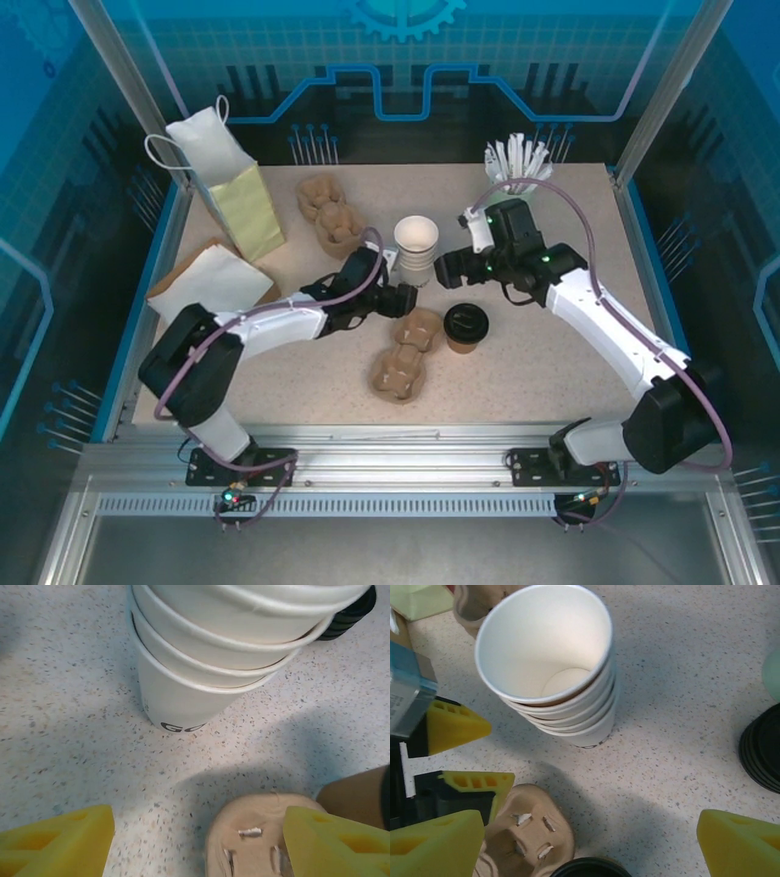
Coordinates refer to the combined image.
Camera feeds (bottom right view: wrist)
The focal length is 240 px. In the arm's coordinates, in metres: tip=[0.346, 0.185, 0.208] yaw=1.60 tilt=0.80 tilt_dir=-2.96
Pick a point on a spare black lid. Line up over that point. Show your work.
Spare black lid: pixel (763, 748)
Spot straight below the gripper: (615, 817)
Gap right in the picture ≈ 0.147 m
Gap up in the picture ≈ 0.062 m
Picture right, in the arm's axes = (cos(yaw), sin(yaw)) = (cos(1.60), sin(1.60)) = (-0.029, 1.000)
Picture up, in the arm's axes = (-sin(yaw), cos(yaw)) = (-1.000, -0.029)
Move = gap right × picture right + gap up × picture up = 0.147 × (-0.029, 1.000) + 0.062 × (-1.000, -0.029) = (-0.066, 0.145) m
Target = tip + move = (0.346, 0.185) + (-0.066, 0.145) = (0.280, 0.330) m
Length of the move = √((-0.066)² + 0.145²) = 0.159 m
Lined up before moving (within 0.02 m)? 0.159 ≥ 0.02, so no
